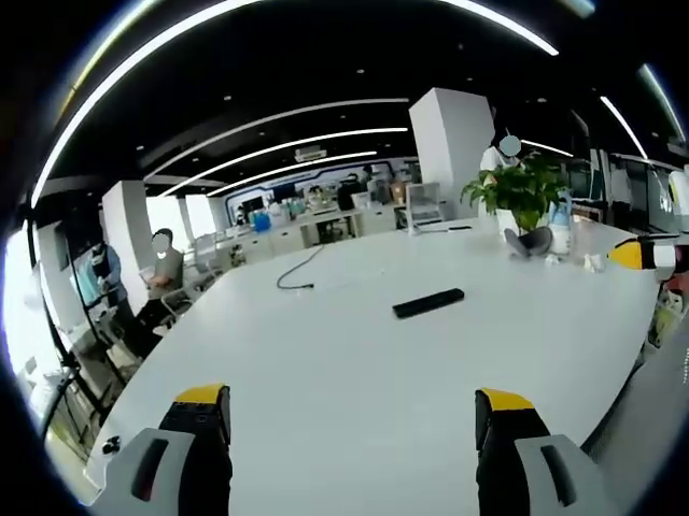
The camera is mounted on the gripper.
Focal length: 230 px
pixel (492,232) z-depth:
0.85m.
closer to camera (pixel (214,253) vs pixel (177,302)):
Pixel (177,302).
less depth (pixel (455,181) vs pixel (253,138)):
Pixel (455,181).
